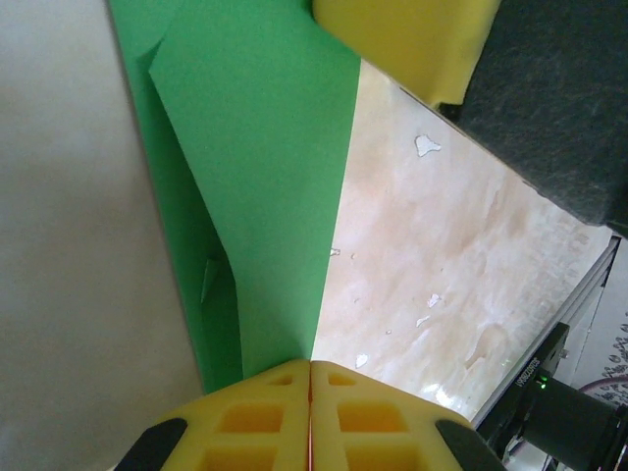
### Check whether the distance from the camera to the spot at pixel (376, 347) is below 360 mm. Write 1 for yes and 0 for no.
1

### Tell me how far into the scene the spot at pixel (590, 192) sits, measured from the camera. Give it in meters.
0.063 m

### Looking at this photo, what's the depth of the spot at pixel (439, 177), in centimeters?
13.9 cm

